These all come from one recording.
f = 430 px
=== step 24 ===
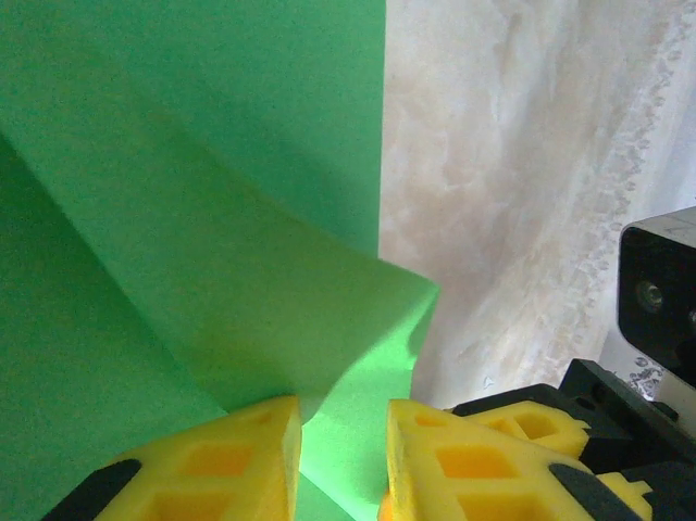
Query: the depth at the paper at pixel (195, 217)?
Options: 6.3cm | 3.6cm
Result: 6.3cm
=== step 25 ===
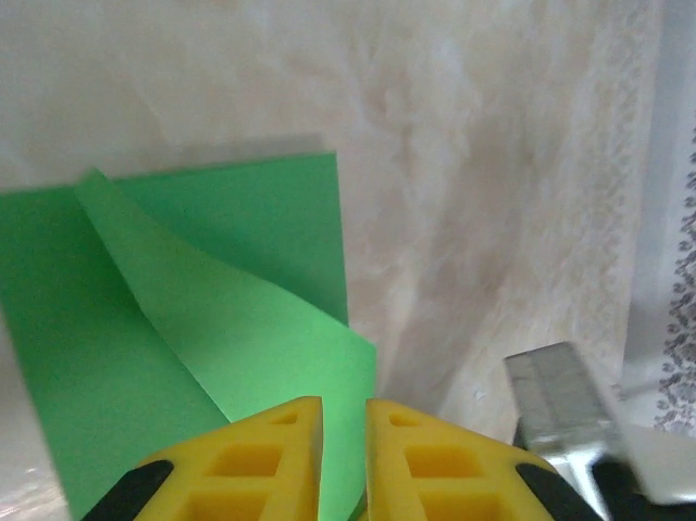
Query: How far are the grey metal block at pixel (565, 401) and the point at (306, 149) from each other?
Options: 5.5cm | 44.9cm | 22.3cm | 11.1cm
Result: 11.1cm
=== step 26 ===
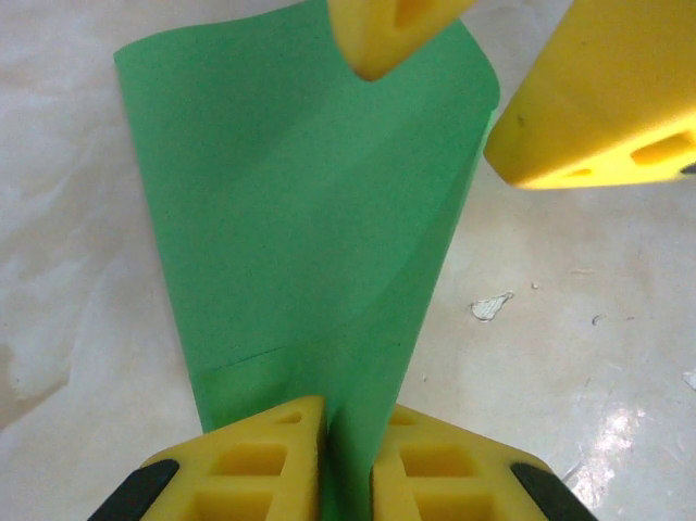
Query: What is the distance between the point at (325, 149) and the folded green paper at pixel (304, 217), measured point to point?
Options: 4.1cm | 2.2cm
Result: 2.2cm
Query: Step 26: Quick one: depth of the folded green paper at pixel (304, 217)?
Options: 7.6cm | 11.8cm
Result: 11.8cm
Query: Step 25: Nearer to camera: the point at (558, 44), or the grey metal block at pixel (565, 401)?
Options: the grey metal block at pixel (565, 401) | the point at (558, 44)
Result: the grey metal block at pixel (565, 401)
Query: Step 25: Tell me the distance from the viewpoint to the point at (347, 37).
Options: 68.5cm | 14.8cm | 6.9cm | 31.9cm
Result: 14.8cm
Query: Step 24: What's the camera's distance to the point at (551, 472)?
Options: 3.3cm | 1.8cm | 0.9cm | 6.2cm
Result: 6.2cm
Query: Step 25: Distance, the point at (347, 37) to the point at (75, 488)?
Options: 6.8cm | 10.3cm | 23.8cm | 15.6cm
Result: 15.6cm
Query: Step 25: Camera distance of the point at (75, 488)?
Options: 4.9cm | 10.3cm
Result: 10.3cm
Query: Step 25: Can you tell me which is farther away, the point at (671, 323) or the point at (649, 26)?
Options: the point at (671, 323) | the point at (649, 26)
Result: the point at (671, 323)
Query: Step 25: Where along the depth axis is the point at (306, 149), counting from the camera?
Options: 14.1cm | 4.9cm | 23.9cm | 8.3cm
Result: 14.1cm
